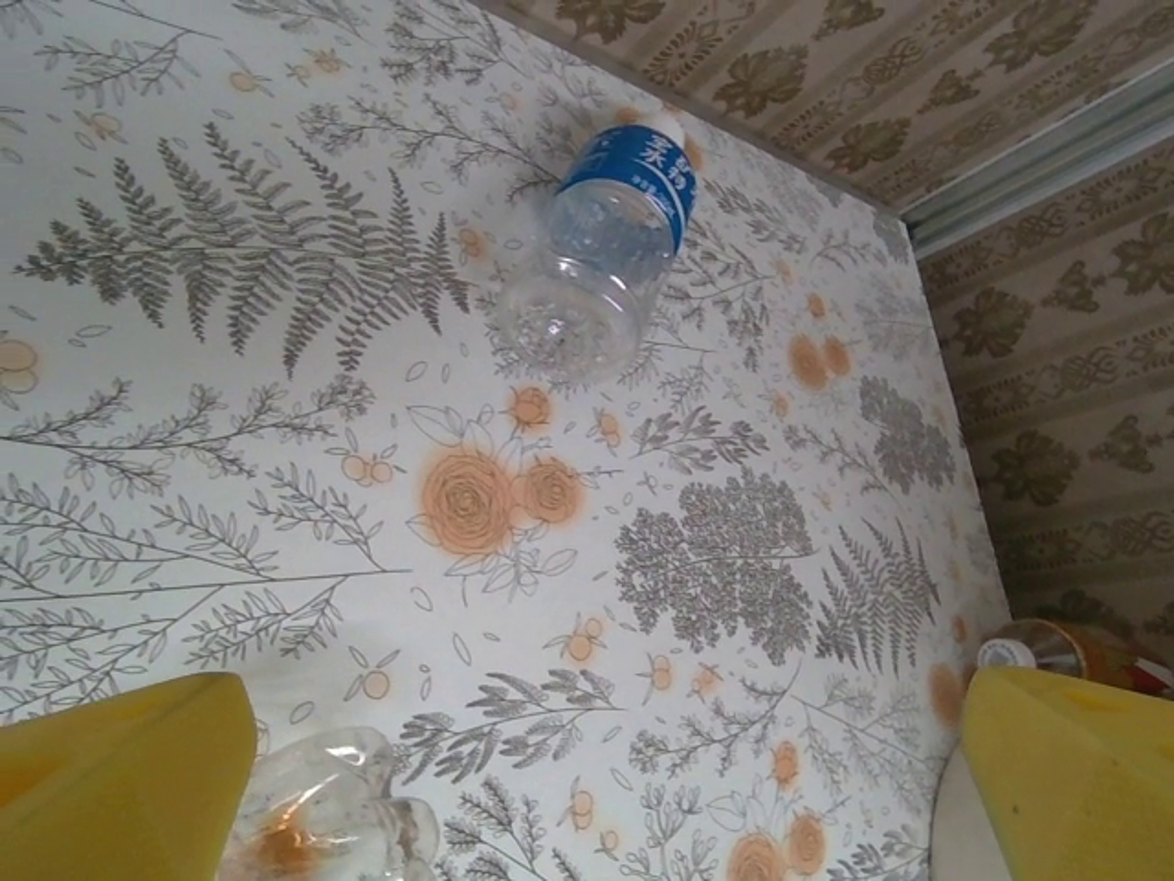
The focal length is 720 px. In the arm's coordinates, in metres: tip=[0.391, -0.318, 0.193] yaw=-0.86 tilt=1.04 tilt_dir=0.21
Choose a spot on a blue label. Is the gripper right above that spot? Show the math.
Blue label: at (631, 167)
Spot straight below the gripper: (246, 731)
Offset right in the picture: about 0.106 m
Offset up in the picture: about 0.235 m
Picture right, in the arm's axes = (cos(yaw), sin(yaw)) = (cos(-0.86), sin(-0.86)) = (0.652, -0.758)
Picture up, in the arm's axes = (-sin(yaw), cos(yaw)) = (0.758, 0.652)
Move = offset right * picture right + offset up * picture up = 0.106 * (0.652, -0.758) + 0.235 * (0.758, 0.652) = (0.247, 0.073) m
New position = tip + move = (0.391, -0.318) + (0.247, 0.073) = (0.638, -0.245) m
Length of the move = sqrt(0.247^2 + 0.073^2) = 0.258 m
Lined up (within 0.02 m)? 0.258 >= 0.02, so no
